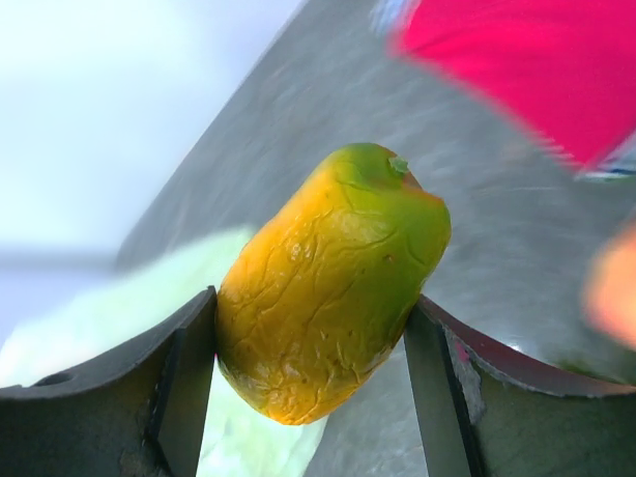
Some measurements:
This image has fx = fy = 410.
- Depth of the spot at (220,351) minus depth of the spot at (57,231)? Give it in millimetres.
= -729
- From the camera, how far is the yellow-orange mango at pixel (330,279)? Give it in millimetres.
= 108
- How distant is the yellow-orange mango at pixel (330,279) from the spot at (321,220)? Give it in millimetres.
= 16
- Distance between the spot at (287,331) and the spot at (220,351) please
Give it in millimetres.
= 29
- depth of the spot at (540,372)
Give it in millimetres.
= 75
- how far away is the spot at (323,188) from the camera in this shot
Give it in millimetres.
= 112
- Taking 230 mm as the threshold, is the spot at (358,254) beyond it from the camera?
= No
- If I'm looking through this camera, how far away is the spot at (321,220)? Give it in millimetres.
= 109
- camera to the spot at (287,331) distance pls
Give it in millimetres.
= 114
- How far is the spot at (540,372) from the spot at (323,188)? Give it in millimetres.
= 67
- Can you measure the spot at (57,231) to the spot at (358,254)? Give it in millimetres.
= 943
